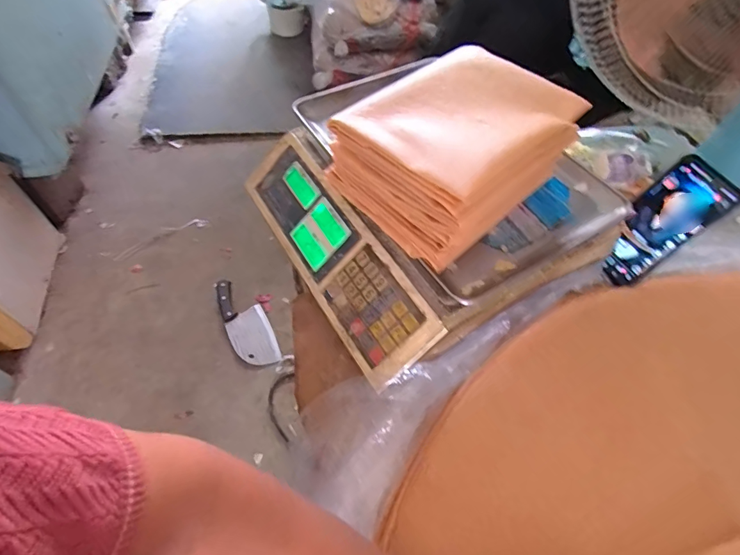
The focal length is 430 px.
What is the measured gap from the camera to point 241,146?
4.221ft

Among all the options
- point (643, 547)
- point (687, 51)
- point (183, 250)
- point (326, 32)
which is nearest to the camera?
point (643, 547)

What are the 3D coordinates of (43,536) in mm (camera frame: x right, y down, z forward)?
(-138, 110, 181)

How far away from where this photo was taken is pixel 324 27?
4.374 feet

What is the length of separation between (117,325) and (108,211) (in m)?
0.384

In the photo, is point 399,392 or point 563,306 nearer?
point 399,392

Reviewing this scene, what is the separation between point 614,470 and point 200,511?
36.7cm

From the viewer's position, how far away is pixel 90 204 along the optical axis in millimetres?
1182

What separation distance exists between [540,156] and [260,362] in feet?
2.446

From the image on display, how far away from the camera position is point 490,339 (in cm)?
45.7

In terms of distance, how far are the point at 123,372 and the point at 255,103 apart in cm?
116.5

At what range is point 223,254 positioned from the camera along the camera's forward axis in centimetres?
110.3

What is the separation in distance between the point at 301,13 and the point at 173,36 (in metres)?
0.493

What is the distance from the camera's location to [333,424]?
42.4 centimetres

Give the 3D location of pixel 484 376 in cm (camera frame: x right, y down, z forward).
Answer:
(12.0, 10.3, 44.6)

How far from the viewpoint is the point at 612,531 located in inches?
14.79

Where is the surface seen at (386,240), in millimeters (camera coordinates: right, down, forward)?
(18, -39, 448)

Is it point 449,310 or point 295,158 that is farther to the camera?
point 295,158

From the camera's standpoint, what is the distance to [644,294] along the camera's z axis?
50.7cm

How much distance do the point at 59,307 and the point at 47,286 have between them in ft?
0.171

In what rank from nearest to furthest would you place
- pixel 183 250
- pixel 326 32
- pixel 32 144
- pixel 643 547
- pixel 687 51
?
pixel 643 547
pixel 687 51
pixel 32 144
pixel 183 250
pixel 326 32

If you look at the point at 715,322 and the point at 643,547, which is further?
the point at 715,322

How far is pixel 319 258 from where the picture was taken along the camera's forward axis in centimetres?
48.3
